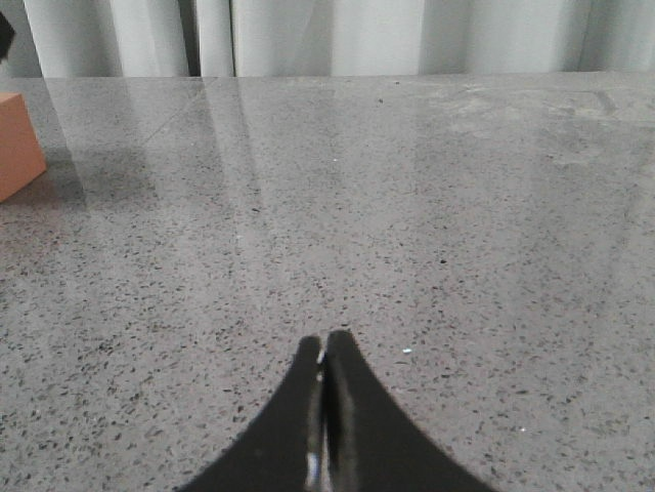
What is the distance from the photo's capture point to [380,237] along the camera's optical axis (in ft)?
0.969

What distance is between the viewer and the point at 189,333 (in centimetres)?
22.7

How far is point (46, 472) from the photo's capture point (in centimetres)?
17.0

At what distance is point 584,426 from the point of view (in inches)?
7.06

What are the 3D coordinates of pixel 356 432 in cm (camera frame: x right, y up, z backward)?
(0.5, -2.9, -7.4)

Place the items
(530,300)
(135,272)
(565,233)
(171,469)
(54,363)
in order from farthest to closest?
1. (565,233)
2. (135,272)
3. (530,300)
4. (54,363)
5. (171,469)

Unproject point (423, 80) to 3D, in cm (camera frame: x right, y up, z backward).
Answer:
(11.8, 18.3, -60.4)

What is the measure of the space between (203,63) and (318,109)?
0.208m

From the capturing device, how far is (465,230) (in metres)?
0.300

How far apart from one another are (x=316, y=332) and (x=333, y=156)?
8.32 inches

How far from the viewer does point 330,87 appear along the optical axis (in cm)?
58.8

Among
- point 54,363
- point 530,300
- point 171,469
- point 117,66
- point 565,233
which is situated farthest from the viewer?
point 117,66

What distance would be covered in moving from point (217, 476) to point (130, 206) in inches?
11.89

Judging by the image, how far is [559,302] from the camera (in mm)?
239

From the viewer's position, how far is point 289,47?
2.063 ft

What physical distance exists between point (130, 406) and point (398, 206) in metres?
0.200

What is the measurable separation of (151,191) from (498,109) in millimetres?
340

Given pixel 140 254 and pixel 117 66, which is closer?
pixel 140 254

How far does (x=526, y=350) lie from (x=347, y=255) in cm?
10.4

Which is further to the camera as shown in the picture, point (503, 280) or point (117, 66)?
point (117, 66)

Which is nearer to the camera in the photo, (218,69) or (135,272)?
(135,272)

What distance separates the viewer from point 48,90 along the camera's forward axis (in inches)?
23.94

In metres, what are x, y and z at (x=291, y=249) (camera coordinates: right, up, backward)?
(-0.019, -0.009, -0.286)
